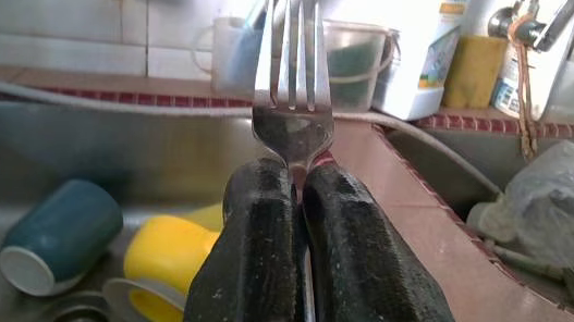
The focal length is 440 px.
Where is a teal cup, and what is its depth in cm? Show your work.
Position in the image: (52, 246)
Opposite edges: (32, 211), (90, 268)
Size in the image = √((90 − 32)² + (268 − 211)²) = 81 px
Real size ≈ 7.4 cm
Depth = focal length × real size ÷ size in the image = 440 × 7.4 ÷ 81 = 40.2 cm
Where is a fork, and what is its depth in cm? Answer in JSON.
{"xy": [292, 121], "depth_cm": 12.9}
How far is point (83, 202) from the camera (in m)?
0.41
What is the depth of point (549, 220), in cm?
46.6
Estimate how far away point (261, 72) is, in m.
0.14
